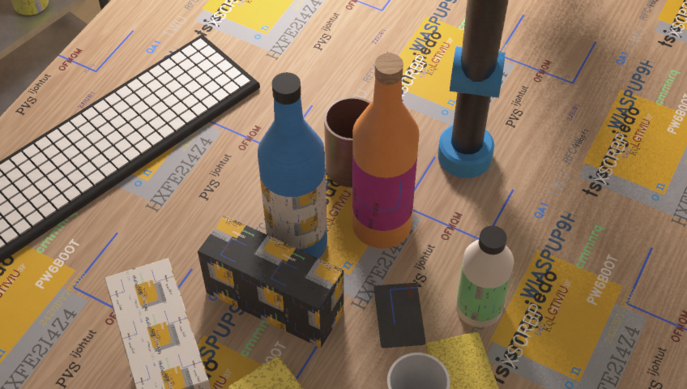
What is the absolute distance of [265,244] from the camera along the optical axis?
1.23 meters

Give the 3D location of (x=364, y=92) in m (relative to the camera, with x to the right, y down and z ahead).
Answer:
(0.029, -0.143, 1.491)

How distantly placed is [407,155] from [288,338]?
0.873 feet

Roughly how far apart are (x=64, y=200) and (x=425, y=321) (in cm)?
48.8

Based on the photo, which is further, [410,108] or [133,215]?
[410,108]

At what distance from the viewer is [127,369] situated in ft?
4.08

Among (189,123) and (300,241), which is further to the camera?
(189,123)

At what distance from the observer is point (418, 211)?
1372 mm

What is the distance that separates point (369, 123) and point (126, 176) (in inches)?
15.38

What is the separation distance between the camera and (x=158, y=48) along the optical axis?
5.061ft

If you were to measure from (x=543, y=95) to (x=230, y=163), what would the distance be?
448 mm

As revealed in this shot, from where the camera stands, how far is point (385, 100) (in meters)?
1.14

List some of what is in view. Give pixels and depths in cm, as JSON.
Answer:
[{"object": "keyboard", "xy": [114, 138], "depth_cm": 142.3}]

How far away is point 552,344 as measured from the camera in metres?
1.26

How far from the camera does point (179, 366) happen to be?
102.2 cm

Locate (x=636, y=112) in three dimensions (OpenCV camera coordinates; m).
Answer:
(0.406, -0.114, 1.469)

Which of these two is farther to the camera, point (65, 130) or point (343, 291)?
point (65, 130)

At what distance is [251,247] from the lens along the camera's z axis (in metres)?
1.23
